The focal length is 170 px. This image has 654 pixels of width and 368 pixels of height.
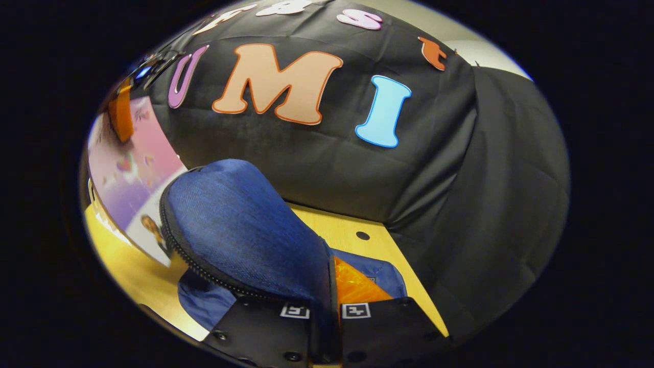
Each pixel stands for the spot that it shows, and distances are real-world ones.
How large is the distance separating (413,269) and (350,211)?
634mm

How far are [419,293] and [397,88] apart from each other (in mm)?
717

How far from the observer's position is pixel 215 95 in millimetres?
351

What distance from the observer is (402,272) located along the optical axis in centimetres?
34.0

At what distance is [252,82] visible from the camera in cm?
35.1

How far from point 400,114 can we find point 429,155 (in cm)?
23.1

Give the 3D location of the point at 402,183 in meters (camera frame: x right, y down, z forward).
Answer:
(0.295, -0.023, 0.606)

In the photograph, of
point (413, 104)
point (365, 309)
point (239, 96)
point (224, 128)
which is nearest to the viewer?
point (365, 309)

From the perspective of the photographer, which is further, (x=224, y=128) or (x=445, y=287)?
(x=445, y=287)

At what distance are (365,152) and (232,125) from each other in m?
0.457

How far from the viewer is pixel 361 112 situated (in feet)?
1.577

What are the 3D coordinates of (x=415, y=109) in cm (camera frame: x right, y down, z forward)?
(33.7, -35.0, 50.6)

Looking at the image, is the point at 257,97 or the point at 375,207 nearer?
the point at 257,97

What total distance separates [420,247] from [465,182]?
0.463m

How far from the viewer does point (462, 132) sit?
576 mm

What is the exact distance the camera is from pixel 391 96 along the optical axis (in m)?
0.472

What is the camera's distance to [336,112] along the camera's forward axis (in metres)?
0.468

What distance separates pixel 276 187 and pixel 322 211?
0.202 m

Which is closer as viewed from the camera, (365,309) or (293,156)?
(365,309)

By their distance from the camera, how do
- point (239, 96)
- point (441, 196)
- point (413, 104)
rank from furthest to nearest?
1. point (441, 196)
2. point (413, 104)
3. point (239, 96)

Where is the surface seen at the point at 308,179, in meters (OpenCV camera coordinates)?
(-0.065, -0.037, 0.550)

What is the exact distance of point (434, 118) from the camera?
0.533m

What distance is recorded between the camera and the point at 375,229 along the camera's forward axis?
59.5 centimetres
